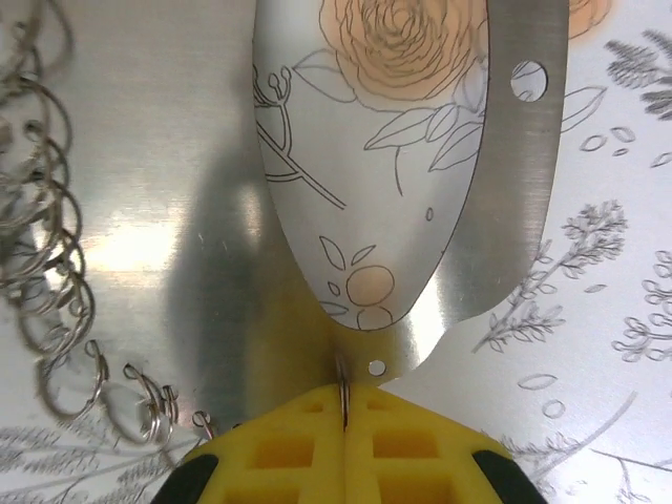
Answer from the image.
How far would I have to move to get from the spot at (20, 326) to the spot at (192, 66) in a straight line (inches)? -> ~2.9 inches
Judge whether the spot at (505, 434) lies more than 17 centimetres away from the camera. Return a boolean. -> false
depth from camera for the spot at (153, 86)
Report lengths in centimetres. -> About 9.2 centimetres from the camera.
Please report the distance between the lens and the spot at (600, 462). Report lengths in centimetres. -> It's roughly 12.7 centimetres from the lens.
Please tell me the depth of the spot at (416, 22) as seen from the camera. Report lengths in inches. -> The camera is 3.8 inches from the spot at (416, 22).
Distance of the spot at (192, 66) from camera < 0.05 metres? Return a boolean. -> false
